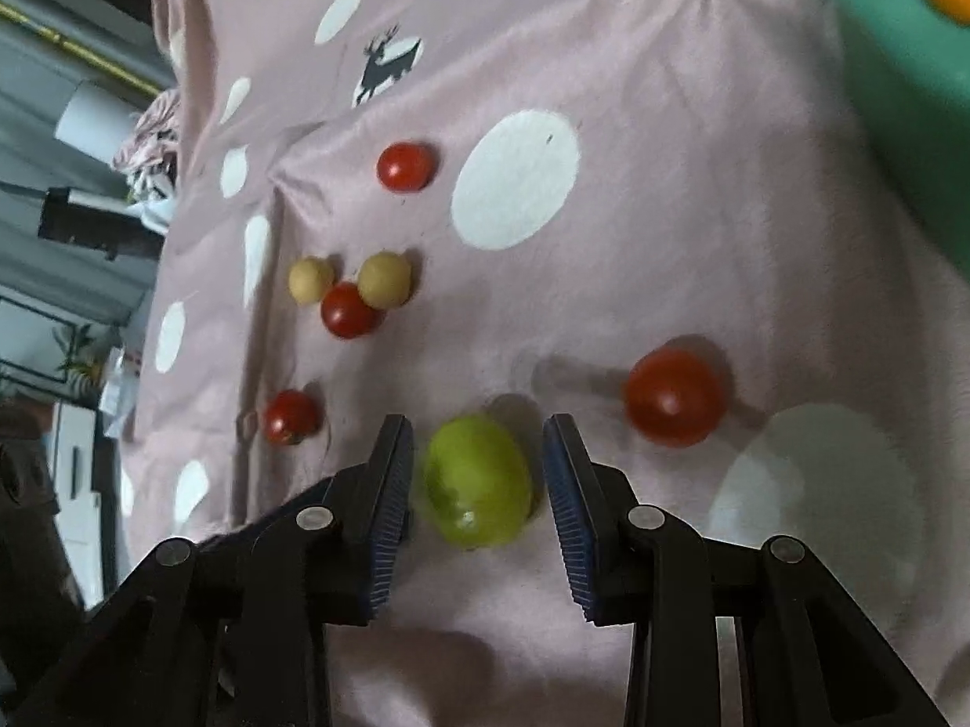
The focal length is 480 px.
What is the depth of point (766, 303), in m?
0.12
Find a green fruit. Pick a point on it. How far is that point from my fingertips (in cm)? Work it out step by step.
Where the fingertips would meet: at (481, 436), depth: about 12.9 cm
Green fruit: at (476, 478), depth: about 13.6 cm
Ahead = object depth - fingertip depth = 13.6 - 12.9 = 0.7 cm
Right of the fingertips: about -0.1 cm
Down from the fingertips: about 1.5 cm
Distance = sqrt(ahead^2 + right^2 + down^2) = sqrt(0.7^2 + (-0.1)^2 + 1.5^2) = 1.7 cm
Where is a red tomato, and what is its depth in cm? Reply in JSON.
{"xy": [672, 393], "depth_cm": 11.9}
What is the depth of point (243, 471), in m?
0.22
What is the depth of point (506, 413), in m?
0.17
